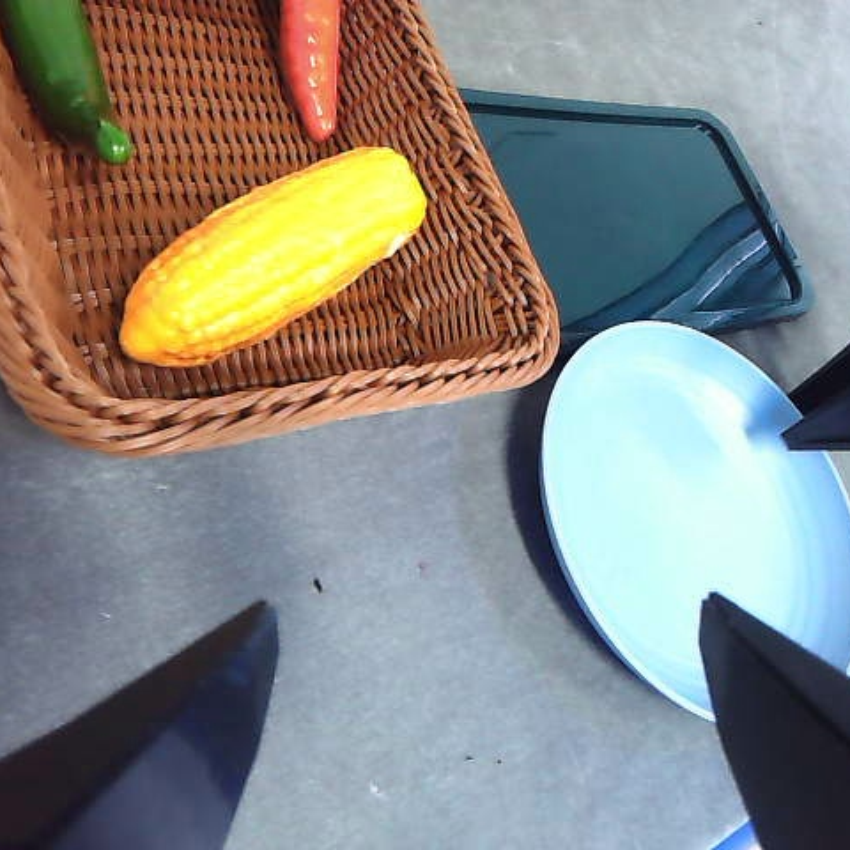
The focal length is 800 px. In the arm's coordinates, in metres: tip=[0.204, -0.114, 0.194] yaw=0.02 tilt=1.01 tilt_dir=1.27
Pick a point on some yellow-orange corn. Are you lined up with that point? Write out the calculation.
Yellow-orange corn: at (273, 255)
Spot straight below the gripper: (242, 790)
Gap right in the picture ≈ -0.031 m (measured parallel to the ground, though from here the point appears right of the landing spot)
Gap up in the picture ≈ 0.160 m
Picture right, in the arm's axes = (cos(yaw), sin(yaw)) = (cos(0.02), sin(0.02)) = (1.000, 0.020)
Picture up, in the arm's axes = (-sin(yaw), cos(yaw)) = (-0.020, 1.000)
Move = gap right * picture right + gap up * picture up = -0.031 * (1.000, 0.020) + 0.160 * (-0.020, 1.000) = (-0.034, 0.159) m
Goal = tip + move = (0.204, -0.114) + (-0.034, 0.159) = (0.170, 0.045) m
Distance to move = sqrt((-0.034)^2 + 0.159^2) = 0.163 m
Lined up (within 0.02 m)? 0.163 >= 0.02, so no
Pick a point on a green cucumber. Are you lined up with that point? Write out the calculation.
Green cucumber: at (64, 71)
Spot straight below the gripper: (242, 790)
Gap right in the picture ≈ -0.113 m
Gap up in the picture ≈ 0.220 m
Picture right, in the arm's axes = (cos(yaw), sin(yaw)) = (cos(0.02), sin(0.02)) = (1.000, 0.020)
Picture up, in the arm's axes = (-sin(yaw), cos(yaw)) = (-0.020, 1.000)
Move = gap right * picture right + gap up * picture up = -0.113 * (1.000, 0.020) + 0.220 * (-0.020, 1.000) = (-0.117, 0.218) m
Goal = tip + move = (0.204, -0.114) + (-0.117, 0.218) = (0.087, 0.104) m
Distance to move = sqrt((-0.117)^2 + 0.218^2) = 0.247 m
Lined up (within 0.02 m)? 0.247 >= 0.02, so no
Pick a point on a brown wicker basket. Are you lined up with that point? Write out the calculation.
Brown wicker basket: at (317, 399)
Spot straight below the gripper: (242, 790)
Gap right in the picture ≈ -0.010 m (measured parallel to the ground, though from here the point appears right of the landing spot)
Gap up in the picture ≈ 0.103 m
Picture right, in the arm's axes = (cos(yaw), sin(yaw)) = (cos(0.02), sin(0.02)) = (1.000, 0.020)
Picture up, in the arm's axes = (-sin(yaw), cos(yaw)) = (-0.020, 1.000)
Move = gap right * picture right + gap up * picture up = -0.010 * (1.000, 0.020) + 0.103 * (-0.020, 1.000) = (-0.012, 0.103) m
Goal = tip + move = (0.204, -0.114) + (-0.012, 0.103) = (0.192, -0.011) m
Distance to move = sqrt((-0.012)^2 + 0.103^2) = 0.104 m
Lined up (within 0.02 m)? 0.104 >= 0.02, so no
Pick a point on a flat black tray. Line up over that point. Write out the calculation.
Flat black tray: at (620, 197)
Spot straight below the gripper: (242, 790)
Gap right in the picture ≈ 0.165 m
Gap up in the picture ≈ 0.338 m
Picture right, in the arm's axes = (cos(yaw), sin(yaw)) = (cos(0.02), sin(0.02)) = (1.000, 0.020)
Picture up, in the arm's axes = (-sin(yaw), cos(yaw)) = (-0.020, 1.000)
Move = gap right * picture right + gap up * picture up = 0.165 * (1.000, 0.020) + 0.338 * (-0.020, 1.000) = (0.158, 0.341) m
Goal = tip + move = (0.204, -0.114) + (0.158, 0.341) = (0.362, 0.227) m
Distance to move = sqrt(0.158^2 + 0.341^2) = 0.376 m
Lined up before the move (within 0.02 m)? 0.376 >= 0.02, so no
